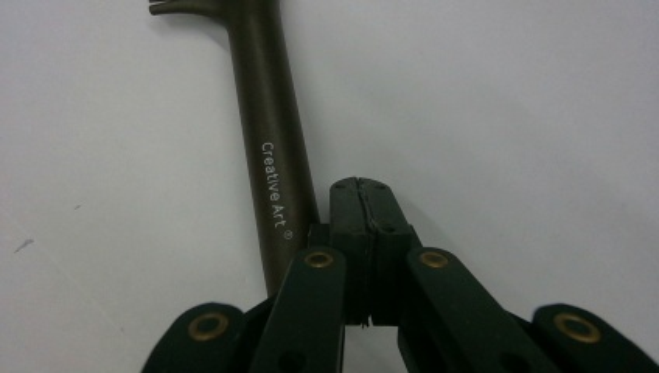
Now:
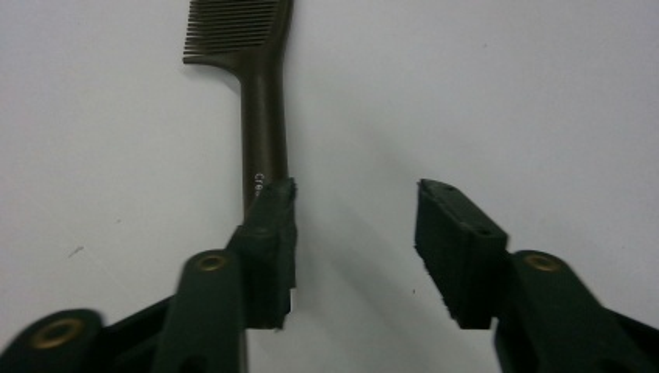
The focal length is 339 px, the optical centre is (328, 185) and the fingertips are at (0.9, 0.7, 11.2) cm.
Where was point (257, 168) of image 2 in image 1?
[263, 136]
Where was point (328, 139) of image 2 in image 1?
[344, 103]
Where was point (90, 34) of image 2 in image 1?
out of view
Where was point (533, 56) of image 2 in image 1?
out of view
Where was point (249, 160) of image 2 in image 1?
[251, 128]
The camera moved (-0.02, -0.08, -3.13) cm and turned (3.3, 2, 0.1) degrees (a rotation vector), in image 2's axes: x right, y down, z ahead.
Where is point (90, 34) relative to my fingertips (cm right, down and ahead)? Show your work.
Same point in image 1: out of view, so can't triangulate
Depth: about 15.9 cm
Right of the camera: about -11.3 cm
Down from the camera: about -7.2 cm
Offset = (right, down, depth) - fingertips = (-11.3, -7.2, 15.9) - (0.9, 0.7, 11.2) = (-12.2, -7.9, 4.7) cm
Would closing now pinch that exact spot? no
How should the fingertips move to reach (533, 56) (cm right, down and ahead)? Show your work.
Same point in image 1: out of view, so can't triangulate
Depth: about 18.1 cm
Right of the camera: about 11.1 cm
Down from the camera: about -7.0 cm
Offset = (right, down, depth) - fingertips = (11.1, -7.0, 18.1) - (0.9, 0.7, 11.2) = (10.2, -7.7, 6.9) cm
Would closing now pinch that exact spot? no
